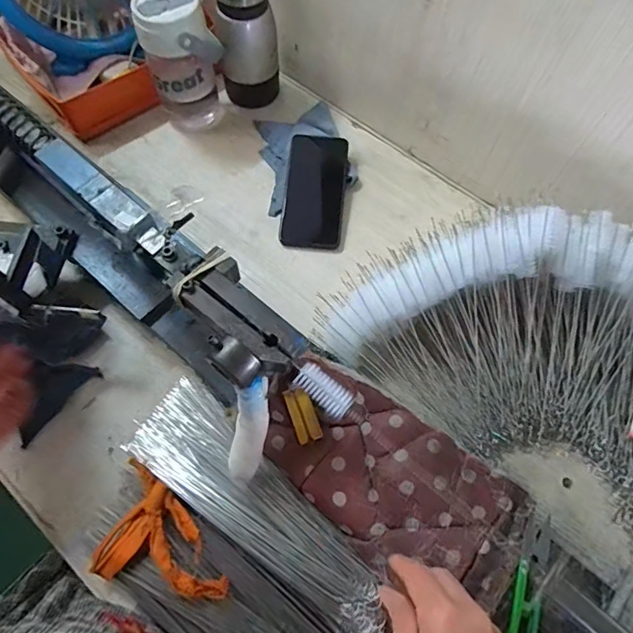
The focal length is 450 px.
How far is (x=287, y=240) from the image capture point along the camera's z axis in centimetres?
56.3

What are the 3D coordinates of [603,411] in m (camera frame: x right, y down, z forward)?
(0.287, 0.095, 0.453)

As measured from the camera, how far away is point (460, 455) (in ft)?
1.318

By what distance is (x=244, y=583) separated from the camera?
0.391 m

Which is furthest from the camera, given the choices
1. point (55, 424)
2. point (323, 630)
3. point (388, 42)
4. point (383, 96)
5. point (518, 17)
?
point (383, 96)

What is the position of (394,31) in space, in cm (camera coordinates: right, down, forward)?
(9.1, -33.6, 51.7)

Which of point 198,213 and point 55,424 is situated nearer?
point 55,424

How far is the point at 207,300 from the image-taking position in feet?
1.146

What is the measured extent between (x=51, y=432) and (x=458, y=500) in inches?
15.89

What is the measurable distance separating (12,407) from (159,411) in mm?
130

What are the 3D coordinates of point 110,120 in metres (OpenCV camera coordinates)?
(-0.289, -0.275, 0.616)

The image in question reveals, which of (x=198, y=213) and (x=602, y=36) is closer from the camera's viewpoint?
(x=602, y=36)

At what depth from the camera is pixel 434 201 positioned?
0.599 m

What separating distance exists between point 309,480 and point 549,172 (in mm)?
424

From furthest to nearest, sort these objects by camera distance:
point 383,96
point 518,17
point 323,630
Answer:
1. point 383,96
2. point 518,17
3. point 323,630

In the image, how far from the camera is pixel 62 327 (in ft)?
1.580

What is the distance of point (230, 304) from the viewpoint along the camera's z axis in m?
0.347

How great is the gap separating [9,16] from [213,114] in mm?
293

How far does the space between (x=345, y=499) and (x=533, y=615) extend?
171mm

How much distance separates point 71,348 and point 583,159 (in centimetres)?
58.6

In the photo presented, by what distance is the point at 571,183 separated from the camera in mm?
495

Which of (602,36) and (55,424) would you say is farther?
(55,424)

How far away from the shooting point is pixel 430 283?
43.6cm
